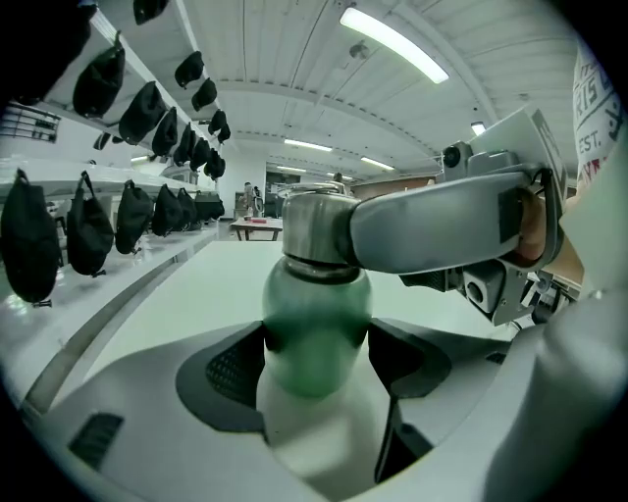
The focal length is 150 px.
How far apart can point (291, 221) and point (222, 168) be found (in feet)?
5.499

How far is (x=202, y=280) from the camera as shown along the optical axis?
0.229 metres

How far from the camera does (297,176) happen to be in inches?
187.47

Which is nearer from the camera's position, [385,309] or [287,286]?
[287,286]

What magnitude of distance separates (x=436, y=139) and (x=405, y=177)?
193.5cm

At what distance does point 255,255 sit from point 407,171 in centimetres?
555.2

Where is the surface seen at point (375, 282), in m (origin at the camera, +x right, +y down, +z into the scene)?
(0.128, 0.074, 0.304)

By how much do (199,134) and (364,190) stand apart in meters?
5.028

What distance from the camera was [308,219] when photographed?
0.238 ft

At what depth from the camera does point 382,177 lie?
4597mm

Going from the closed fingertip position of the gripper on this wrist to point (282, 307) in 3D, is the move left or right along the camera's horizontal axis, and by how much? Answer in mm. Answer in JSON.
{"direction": "left", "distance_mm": 28}

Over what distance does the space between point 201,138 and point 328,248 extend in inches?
54.64

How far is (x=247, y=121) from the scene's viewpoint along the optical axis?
8.582ft

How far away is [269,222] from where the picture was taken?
6.624 ft

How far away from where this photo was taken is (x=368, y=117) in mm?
2150

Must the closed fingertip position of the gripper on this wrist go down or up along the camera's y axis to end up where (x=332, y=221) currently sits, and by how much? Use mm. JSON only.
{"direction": "up", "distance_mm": 67}

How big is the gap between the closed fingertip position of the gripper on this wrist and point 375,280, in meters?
0.237

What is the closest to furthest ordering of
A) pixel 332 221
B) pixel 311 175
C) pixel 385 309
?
1. pixel 332 221
2. pixel 385 309
3. pixel 311 175

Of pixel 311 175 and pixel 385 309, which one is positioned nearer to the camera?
pixel 385 309

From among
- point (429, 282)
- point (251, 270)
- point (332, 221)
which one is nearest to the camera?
point (332, 221)

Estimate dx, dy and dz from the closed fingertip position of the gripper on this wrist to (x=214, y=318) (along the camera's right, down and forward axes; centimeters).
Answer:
(-13.5, 3.4, 4.5)

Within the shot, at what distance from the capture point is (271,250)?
0.449m

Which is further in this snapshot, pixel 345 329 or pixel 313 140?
pixel 313 140

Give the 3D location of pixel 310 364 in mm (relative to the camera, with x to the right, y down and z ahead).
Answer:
(-4, 81, 88)

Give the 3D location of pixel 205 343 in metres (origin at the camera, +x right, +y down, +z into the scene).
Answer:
(-0.060, 0.052, 0.062)

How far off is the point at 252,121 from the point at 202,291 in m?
4.087

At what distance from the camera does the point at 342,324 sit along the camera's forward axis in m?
0.081
